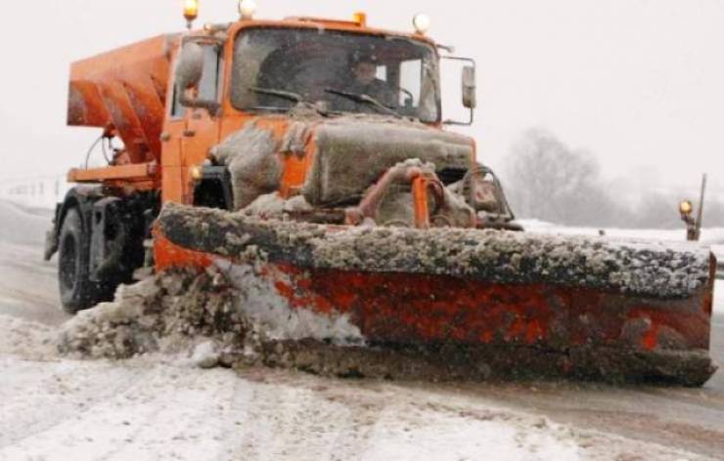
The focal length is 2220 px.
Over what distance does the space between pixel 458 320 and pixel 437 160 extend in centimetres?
219

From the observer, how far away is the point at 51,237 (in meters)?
20.1

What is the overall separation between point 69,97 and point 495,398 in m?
10.7

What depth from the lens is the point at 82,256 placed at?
1794cm

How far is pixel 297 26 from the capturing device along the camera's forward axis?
14.0m

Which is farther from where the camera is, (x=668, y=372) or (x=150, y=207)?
(x=150, y=207)

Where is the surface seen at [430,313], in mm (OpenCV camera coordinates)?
(340, 407, 10956)

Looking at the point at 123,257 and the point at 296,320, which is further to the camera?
the point at 123,257

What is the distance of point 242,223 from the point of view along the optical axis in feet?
35.6

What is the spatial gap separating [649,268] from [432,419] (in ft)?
7.19

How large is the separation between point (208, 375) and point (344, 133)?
7.69 feet

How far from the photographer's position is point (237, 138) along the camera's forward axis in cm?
1332

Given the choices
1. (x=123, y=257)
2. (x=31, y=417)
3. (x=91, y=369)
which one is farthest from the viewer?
(x=123, y=257)

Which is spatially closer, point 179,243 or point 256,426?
point 256,426

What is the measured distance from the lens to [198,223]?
1101cm

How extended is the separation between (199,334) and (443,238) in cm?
150

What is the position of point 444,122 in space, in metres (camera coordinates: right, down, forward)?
(0.56, -0.74, 15.19)

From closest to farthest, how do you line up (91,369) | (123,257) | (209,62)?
(91,369) → (209,62) → (123,257)

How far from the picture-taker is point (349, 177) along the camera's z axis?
1235 centimetres

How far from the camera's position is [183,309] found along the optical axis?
11224 mm

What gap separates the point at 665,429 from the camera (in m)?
9.48

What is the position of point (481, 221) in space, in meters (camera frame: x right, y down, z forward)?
(0.70, -0.05, 12.95)

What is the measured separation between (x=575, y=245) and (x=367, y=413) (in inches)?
75.0
